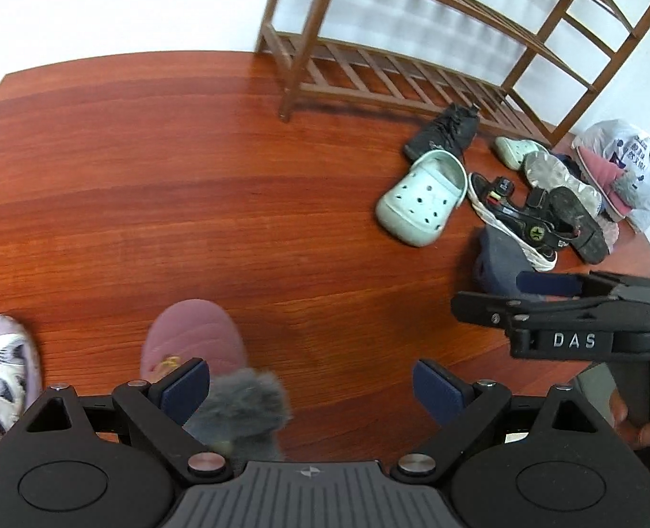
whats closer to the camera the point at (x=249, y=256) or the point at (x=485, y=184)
The point at (x=249, y=256).
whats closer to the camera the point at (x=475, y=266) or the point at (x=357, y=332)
The point at (x=357, y=332).
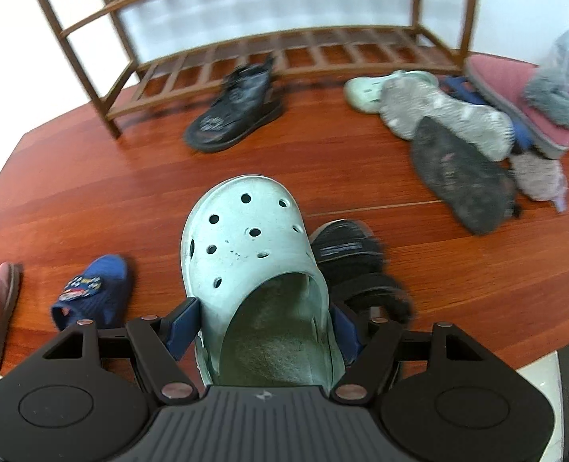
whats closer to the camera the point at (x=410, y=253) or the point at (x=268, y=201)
The point at (x=268, y=201).
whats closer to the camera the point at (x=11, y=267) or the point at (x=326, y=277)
The point at (x=326, y=277).
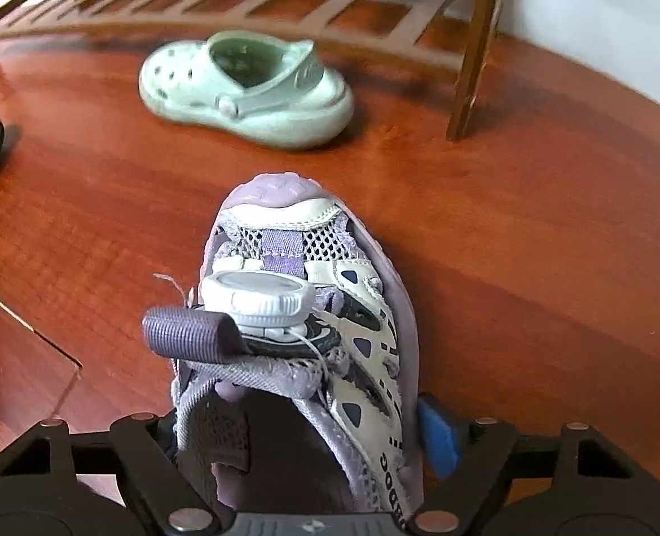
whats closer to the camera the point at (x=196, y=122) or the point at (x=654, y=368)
The point at (x=654, y=368).
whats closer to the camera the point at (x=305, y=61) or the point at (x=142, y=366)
The point at (x=142, y=366).
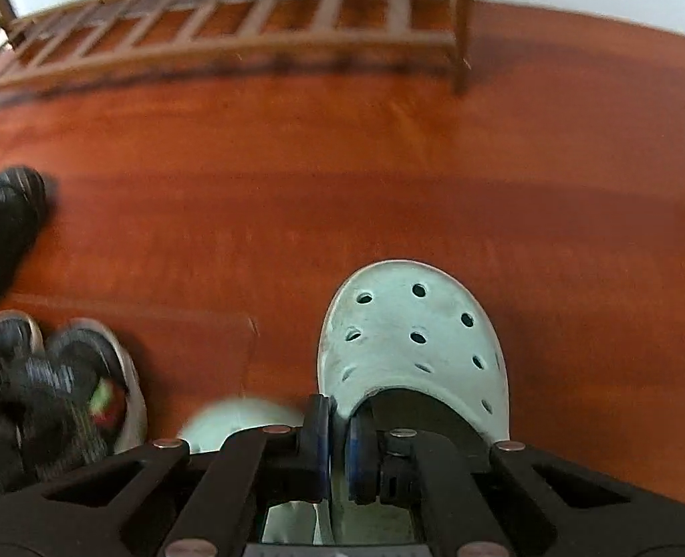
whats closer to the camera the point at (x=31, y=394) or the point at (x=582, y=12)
The point at (x=31, y=394).
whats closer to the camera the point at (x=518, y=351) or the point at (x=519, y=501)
The point at (x=519, y=501).
